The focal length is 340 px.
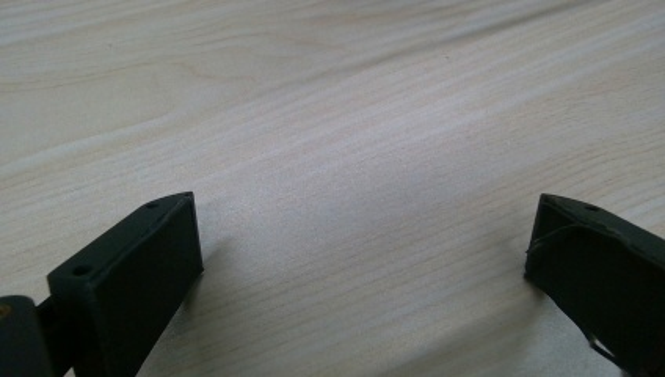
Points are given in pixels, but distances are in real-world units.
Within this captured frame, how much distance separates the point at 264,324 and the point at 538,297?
78 millimetres

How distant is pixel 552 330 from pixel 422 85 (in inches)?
3.54

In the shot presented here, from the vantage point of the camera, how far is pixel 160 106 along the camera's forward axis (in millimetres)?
126

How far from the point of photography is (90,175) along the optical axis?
11.4 cm

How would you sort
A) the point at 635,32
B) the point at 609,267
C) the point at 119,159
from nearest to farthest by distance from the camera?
the point at 609,267 → the point at 119,159 → the point at 635,32

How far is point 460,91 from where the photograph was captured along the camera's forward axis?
128mm

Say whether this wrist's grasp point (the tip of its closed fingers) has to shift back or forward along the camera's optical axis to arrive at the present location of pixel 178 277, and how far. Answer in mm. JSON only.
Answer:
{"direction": "back", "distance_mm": 35}

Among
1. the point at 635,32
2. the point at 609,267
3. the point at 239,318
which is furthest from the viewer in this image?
the point at 635,32

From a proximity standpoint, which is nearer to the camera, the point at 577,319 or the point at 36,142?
the point at 577,319

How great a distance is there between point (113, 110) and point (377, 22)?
0.361ft

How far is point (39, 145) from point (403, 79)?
0.134m

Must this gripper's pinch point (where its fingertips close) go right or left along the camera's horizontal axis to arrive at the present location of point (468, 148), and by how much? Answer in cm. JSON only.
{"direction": "right", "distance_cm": 3.7}

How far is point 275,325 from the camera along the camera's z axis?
0.093m

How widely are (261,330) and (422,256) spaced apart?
0.051m

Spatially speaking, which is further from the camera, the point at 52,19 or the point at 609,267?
the point at 52,19

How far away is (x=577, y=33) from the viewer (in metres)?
0.140

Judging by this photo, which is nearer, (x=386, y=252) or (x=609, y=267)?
(x=609, y=267)

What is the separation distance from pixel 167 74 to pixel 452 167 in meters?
0.113

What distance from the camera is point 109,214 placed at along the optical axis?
10.8cm

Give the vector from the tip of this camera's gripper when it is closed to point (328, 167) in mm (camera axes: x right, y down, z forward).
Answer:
(-11, -15, 1)

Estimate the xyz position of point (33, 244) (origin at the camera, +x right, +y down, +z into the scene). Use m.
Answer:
(-0.092, 0.017, 0.104)

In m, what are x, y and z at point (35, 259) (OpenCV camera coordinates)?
(-0.090, 0.021, 0.102)

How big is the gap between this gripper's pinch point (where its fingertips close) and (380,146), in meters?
0.023

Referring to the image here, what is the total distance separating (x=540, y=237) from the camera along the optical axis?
75mm

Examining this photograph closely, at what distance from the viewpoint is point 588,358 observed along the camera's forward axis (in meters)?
0.089

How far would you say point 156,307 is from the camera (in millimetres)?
72

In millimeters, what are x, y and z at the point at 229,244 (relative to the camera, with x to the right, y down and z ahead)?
(-31, 17, 104)
